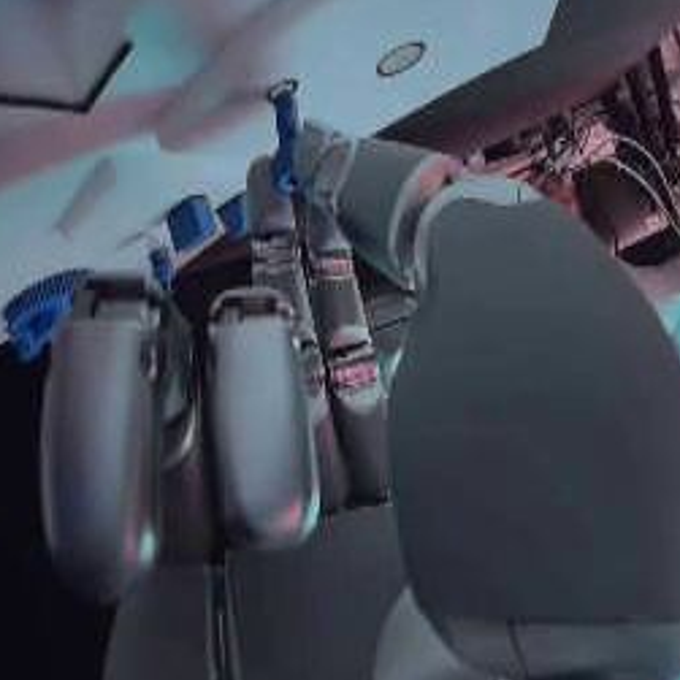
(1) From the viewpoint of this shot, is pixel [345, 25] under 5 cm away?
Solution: No.
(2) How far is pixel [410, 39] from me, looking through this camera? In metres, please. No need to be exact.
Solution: Roughly 0.12 m.
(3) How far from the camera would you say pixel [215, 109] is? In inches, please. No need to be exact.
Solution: Roughly 4 in.
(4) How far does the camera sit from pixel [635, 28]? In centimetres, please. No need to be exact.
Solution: Roughly 19 cm.
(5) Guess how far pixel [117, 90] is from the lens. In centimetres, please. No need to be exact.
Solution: Roughly 8 cm.
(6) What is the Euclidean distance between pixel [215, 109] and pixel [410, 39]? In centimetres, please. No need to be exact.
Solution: Roughly 8 cm.
